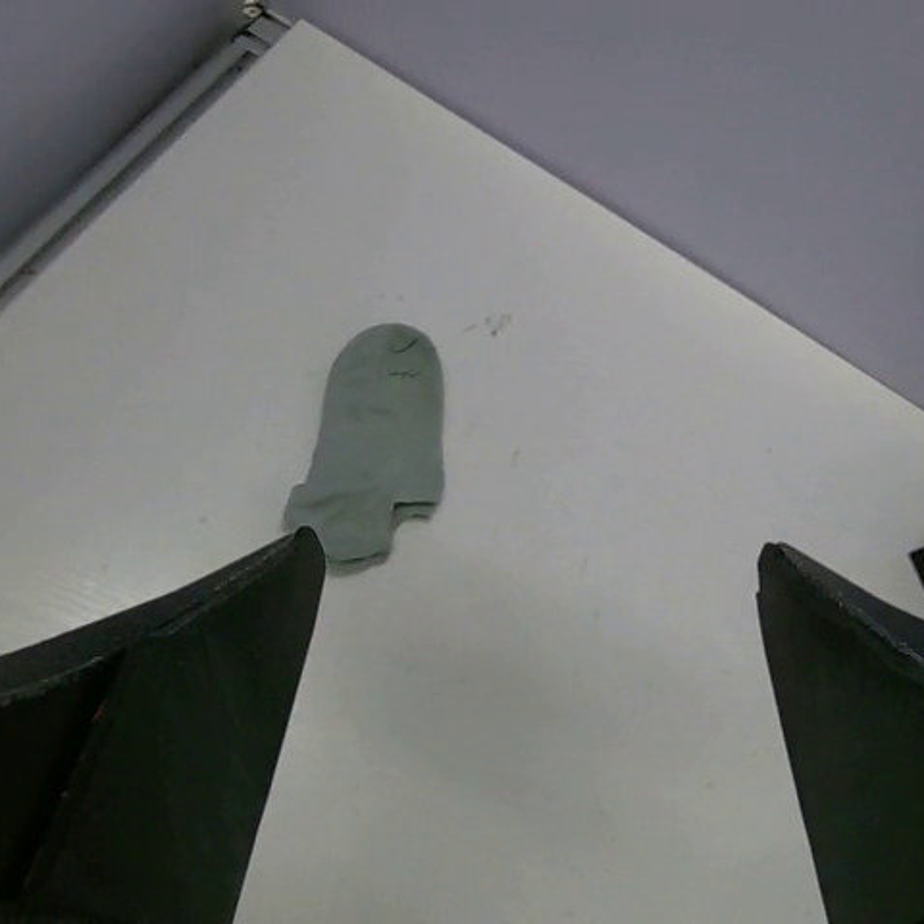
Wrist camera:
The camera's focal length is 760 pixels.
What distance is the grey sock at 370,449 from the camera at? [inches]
18.2 inches
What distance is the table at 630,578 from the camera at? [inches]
20.3 inches
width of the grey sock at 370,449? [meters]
0.079 meters
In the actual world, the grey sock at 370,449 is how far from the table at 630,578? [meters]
0.193 meters
